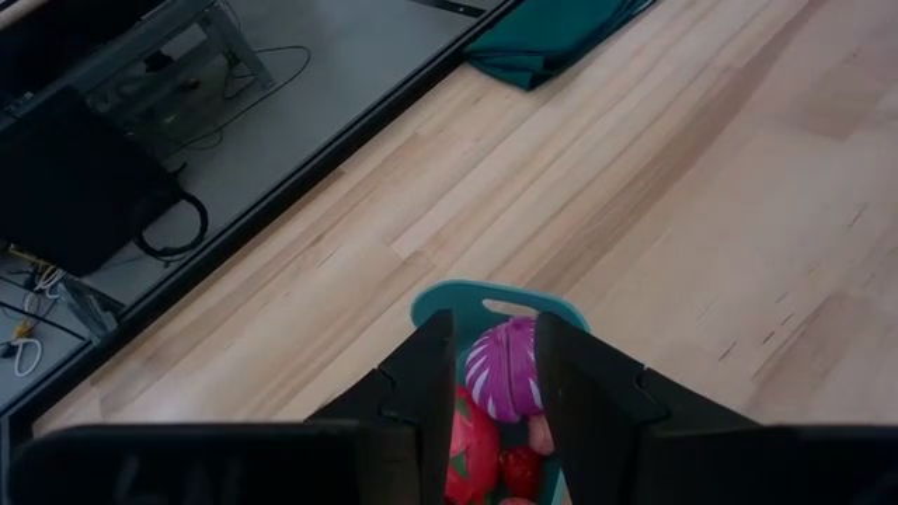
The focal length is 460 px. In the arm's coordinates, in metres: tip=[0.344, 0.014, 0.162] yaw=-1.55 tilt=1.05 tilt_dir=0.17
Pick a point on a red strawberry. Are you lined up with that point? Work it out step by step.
Red strawberry: pixel (519, 460)
Spot straight below the gripper: (549, 482)
Offset right in the picture ≈ -0.013 m
Offset up in the picture ≈ 0.008 m
Picture right, in the arm's axes = (cos(yaw), sin(yaw)) = (cos(-1.55), sin(-1.55)) = (0.021, -1.000)
Picture up, in the arm's axes = (-sin(yaw), cos(yaw)) = (1.000, 0.021)
Move = offset right × picture right + offset up × picture up = -0.013 × (0.021, -1.000) + 0.008 × (1.000, 0.021) = (0.008, 0.013) m
Goal = tip + move = (0.344, 0.014) + (0.008, 0.013) = (0.352, 0.027) m
Length of the move = √(0.008² + 0.013²) = 0.015 m
Lined up (within 0.02 m)? 0.015 < 0.02, so yes
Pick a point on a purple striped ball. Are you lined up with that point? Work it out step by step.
Purple striped ball: pixel (500, 364)
Spot straight below the gripper: (549, 482)
Offset right in the picture ≈ -0.014 m
Offset up in the picture ≈ 0.045 m
Picture right, in the arm's axes = (cos(yaw), sin(yaw)) = (cos(-1.55), sin(-1.55)) = (0.021, -1.000)
Picture up, in the arm's axes = (-sin(yaw), cos(yaw)) = (1.000, 0.021)
Move = offset right × picture right + offset up × picture up = -0.014 × (0.021, -1.000) + 0.045 × (1.000, 0.021) = (0.045, 0.015) m
Goal = tip + move = (0.344, 0.014) + (0.045, 0.015) = (0.389, 0.029) m
Length of the move = √(0.045² + 0.015²) = 0.047 m
Lined up (within 0.02 m)? 0.047 ≥ 0.02, so no
